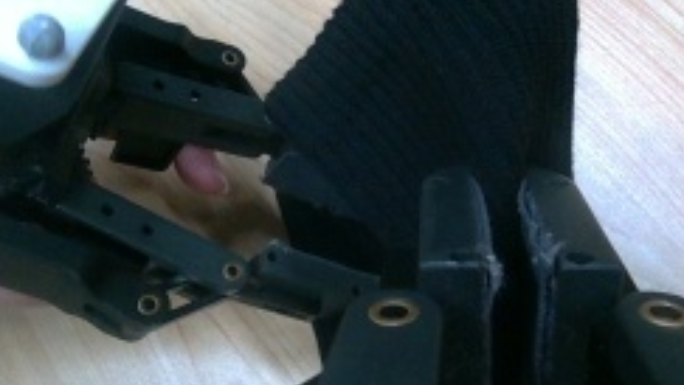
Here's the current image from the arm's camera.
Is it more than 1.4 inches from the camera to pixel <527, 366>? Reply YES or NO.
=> YES
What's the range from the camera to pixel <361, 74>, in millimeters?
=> about 109 millimeters
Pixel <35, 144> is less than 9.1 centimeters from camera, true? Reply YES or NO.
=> NO
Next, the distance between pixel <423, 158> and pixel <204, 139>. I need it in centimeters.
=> about 10.3 centimeters
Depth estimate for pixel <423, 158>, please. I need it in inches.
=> about 4.2 inches
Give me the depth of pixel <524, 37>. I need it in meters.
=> about 0.100 meters
